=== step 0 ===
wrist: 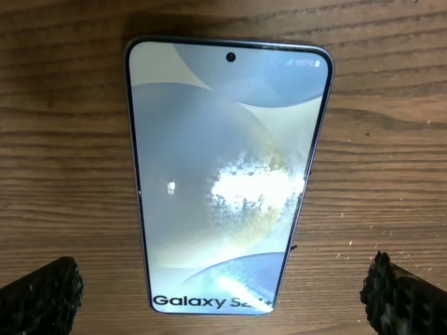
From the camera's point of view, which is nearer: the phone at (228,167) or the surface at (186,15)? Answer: the surface at (186,15)
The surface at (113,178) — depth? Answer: 140 mm
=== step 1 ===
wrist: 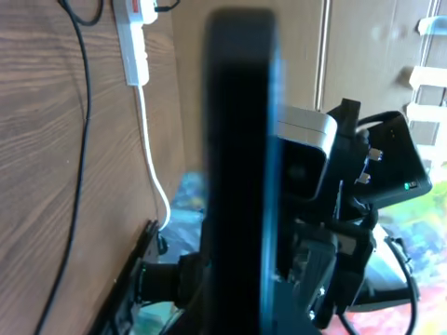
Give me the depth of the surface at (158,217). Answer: 714 mm
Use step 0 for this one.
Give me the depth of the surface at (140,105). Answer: 117 mm
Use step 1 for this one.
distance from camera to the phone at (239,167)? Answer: 52 mm
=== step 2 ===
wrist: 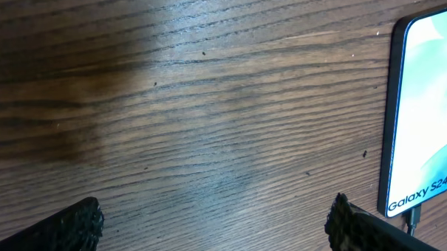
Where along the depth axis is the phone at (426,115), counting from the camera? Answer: 167 mm
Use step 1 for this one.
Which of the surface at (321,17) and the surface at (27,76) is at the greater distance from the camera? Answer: the surface at (321,17)
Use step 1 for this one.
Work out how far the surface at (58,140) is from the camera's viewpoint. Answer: 357 mm
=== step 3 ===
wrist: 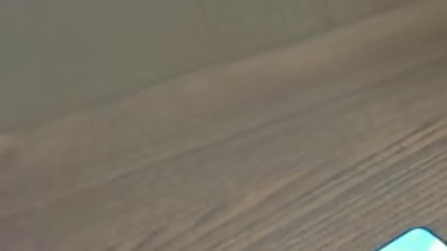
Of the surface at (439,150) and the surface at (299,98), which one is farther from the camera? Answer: the surface at (299,98)
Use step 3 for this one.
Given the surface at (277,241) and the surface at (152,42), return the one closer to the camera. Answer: the surface at (277,241)
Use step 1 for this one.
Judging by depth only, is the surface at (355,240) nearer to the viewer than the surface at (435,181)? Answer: yes
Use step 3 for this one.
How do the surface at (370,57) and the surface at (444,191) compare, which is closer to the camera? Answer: the surface at (444,191)
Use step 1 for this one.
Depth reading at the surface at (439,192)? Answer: 1034 mm
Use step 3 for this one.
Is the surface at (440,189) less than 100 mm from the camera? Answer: no
